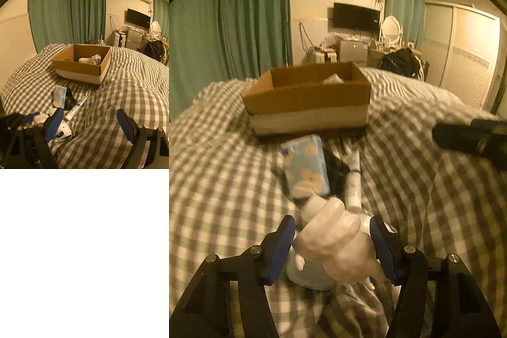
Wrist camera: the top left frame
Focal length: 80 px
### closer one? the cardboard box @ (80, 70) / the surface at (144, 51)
the cardboard box @ (80, 70)

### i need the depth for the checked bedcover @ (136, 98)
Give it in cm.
about 12.7 cm

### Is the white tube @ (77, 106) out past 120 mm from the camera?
yes

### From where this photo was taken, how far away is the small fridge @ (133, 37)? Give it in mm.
about 1427 mm

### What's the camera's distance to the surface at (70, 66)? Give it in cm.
about 29.2 cm

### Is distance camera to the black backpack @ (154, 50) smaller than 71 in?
yes

